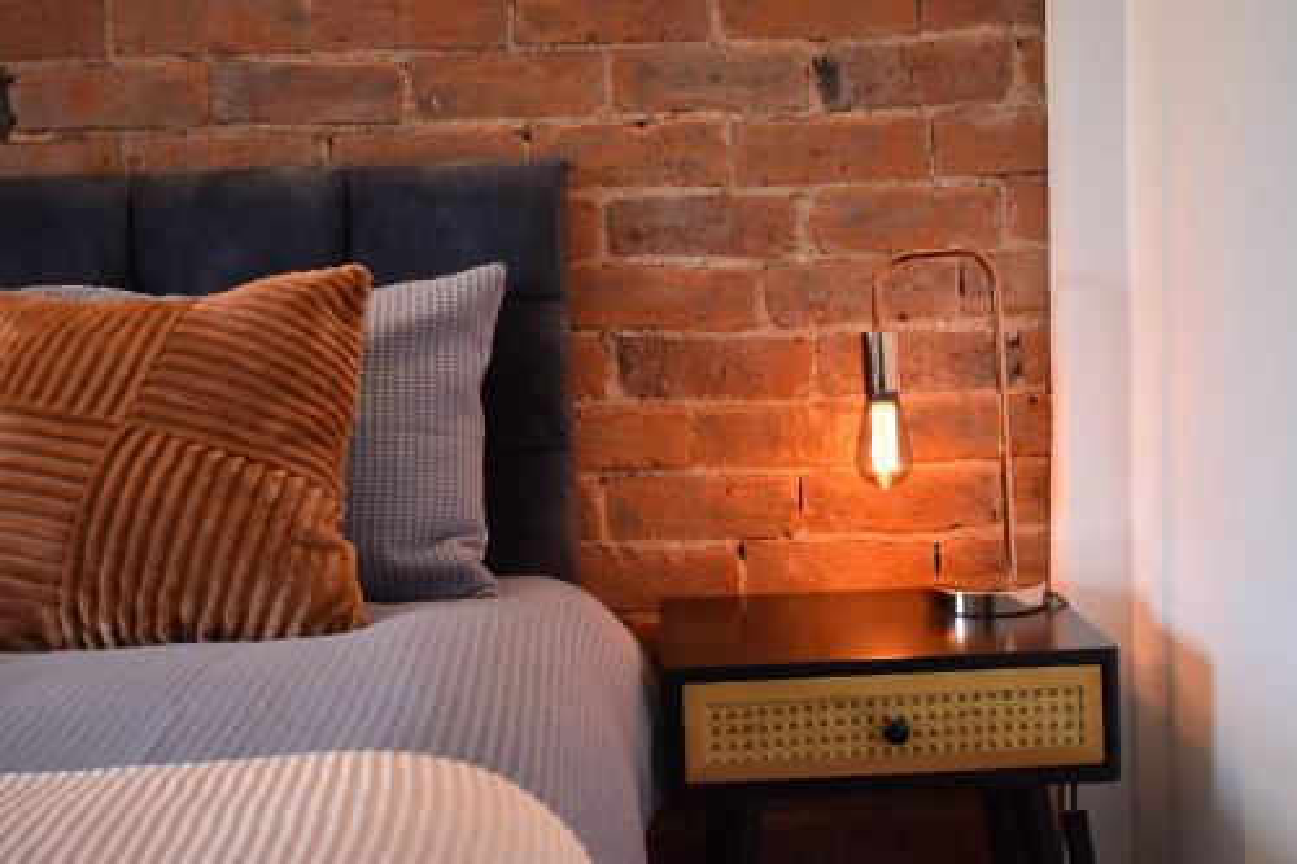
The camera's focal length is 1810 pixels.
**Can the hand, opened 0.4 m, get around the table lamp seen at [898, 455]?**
Yes

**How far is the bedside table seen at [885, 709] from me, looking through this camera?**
1.93 m

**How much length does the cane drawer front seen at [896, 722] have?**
0.44 m

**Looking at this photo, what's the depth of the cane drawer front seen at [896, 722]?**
1.93 m

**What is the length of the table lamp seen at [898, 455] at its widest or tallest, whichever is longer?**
0.43 m

